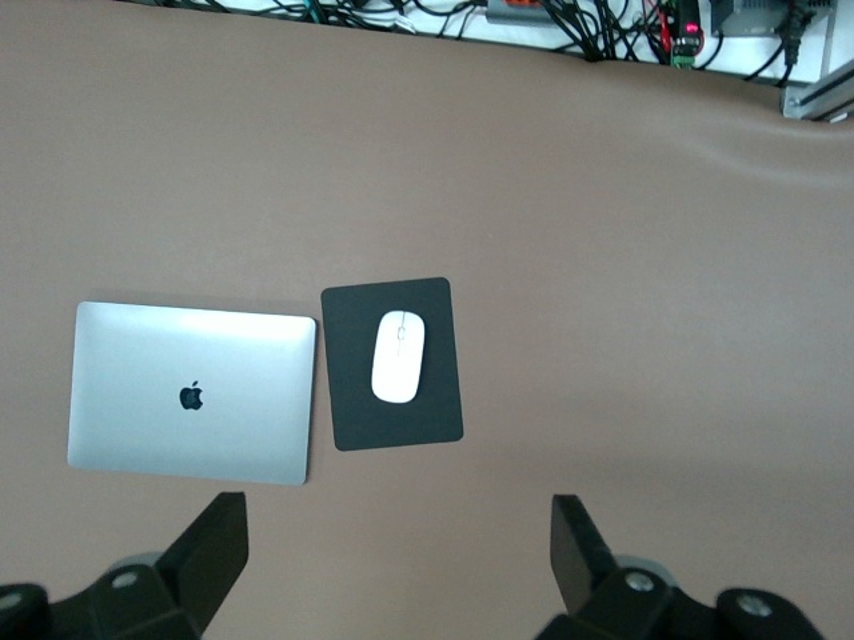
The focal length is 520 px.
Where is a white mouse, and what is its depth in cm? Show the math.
Location: (398, 352)
Edges: (393, 401), (403, 311)
Apparent span = sqrt((403 - 393)^2 + (401 - 311)^2) = 91 px
Real span: about 11.3 cm
Distance = focal length * real span / apparent span = 520 * 11.3 / 91 = 64.6 cm
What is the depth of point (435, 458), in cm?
65.7
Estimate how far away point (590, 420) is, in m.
0.66
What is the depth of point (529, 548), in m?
0.66
